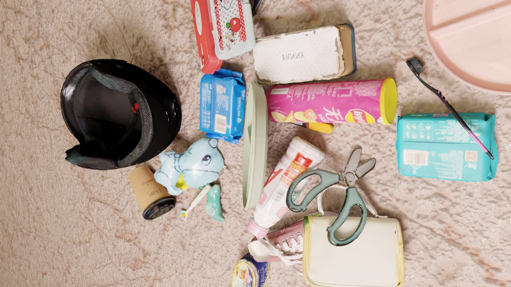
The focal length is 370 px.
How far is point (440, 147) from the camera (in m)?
0.51
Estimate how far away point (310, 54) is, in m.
0.59
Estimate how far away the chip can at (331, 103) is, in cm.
61.3
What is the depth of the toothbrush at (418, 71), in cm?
50.1
